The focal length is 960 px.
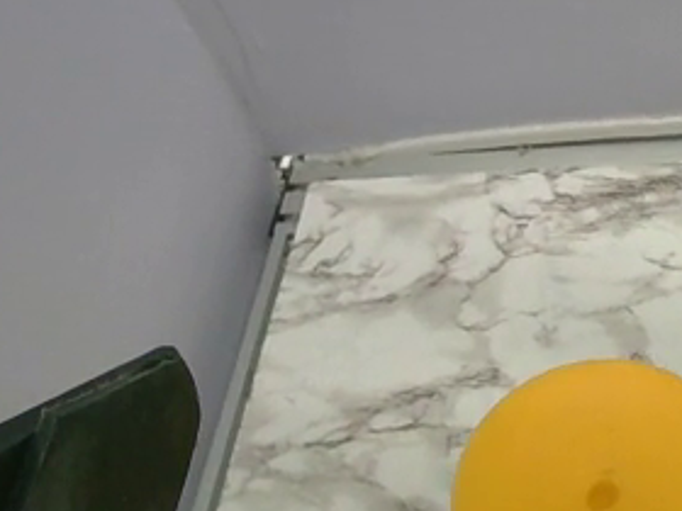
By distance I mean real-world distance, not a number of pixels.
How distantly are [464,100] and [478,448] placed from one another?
1.565 feet

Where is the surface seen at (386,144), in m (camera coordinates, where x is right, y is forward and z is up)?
(0.036, 0.741, 0.085)

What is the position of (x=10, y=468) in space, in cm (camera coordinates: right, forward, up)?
(-3.3, 10.3, -2.1)

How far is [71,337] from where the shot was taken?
0.557m

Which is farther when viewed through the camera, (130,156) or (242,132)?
(242,132)

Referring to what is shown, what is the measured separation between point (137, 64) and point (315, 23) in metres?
0.122

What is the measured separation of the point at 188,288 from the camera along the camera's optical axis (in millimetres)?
666

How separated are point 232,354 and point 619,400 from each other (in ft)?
1.592

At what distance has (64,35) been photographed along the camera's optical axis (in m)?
0.564

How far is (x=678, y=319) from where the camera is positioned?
55.8 cm

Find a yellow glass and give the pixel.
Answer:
[602,497]

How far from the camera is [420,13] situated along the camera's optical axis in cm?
63.8

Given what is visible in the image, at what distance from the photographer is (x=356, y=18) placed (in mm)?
653

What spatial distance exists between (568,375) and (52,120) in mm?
384

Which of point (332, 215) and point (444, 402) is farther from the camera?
point (332, 215)

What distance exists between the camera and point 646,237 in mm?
601

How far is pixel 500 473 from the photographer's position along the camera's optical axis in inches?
9.52
